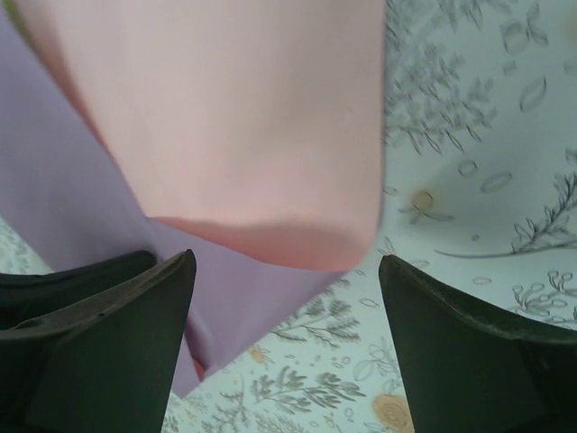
[request] how far away is the spot at pixel (74, 263) from the camera in this shot
[reply] 13.2 in
[request] How far is the spot at pixel (205, 312) away from the spot at pixel (31, 18)?
[reply] 10.5 in
[request] Give an estimate of the distance between the spot at pixel (168, 323) and the spot at pixel (332, 317).
[reply] 4.3 in
[request] So how far away from us is the spot at pixel (168, 323) in this picture?
[reply] 4.7 in
[request] How much farther than the spot at pixel (332, 317) is the spot at pixel (205, 312) from the camera?
[reply] 2.8 in
[request] From this vantage point, how far off is the spot at pixel (433, 373)?
[reply] 3.7 in
[request] Pick the farther one: the spot at pixel (31, 18) or the spot at pixel (425, 311).
[reply] The spot at pixel (31, 18)
[request] Tell me the distance between the spot at pixel (433, 373) and the spot at pixel (74, 263).
[reply] 13.5 in
